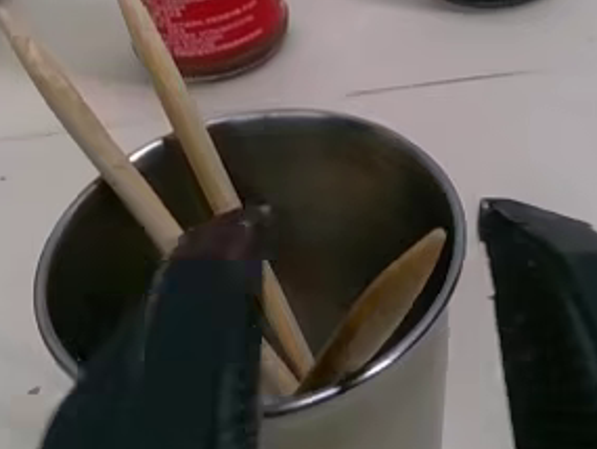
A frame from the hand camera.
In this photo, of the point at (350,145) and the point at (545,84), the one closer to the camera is the point at (350,145).
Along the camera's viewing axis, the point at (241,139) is 158 millimeters out.
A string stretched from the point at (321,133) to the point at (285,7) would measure 185 millimeters.
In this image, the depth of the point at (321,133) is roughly 154 millimeters.
